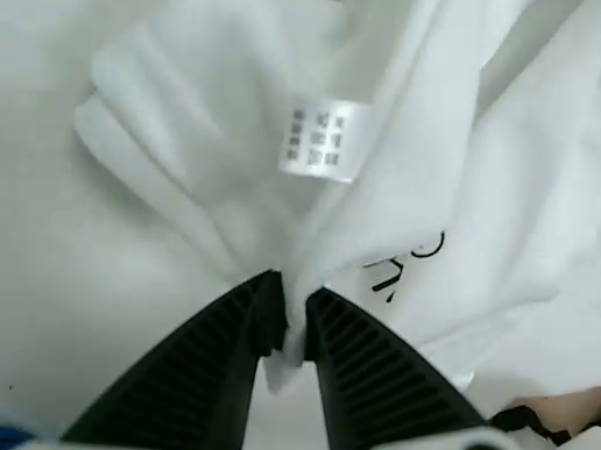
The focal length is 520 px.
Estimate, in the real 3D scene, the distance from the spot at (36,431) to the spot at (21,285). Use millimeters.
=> About 72 mm.
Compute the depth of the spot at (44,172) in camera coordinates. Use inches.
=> About 6.5 in.
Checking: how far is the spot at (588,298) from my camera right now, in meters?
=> About 0.195 m.
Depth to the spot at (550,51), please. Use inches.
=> About 5.8 in.
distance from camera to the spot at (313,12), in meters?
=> About 0.140 m.
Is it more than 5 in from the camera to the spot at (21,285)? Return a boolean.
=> True
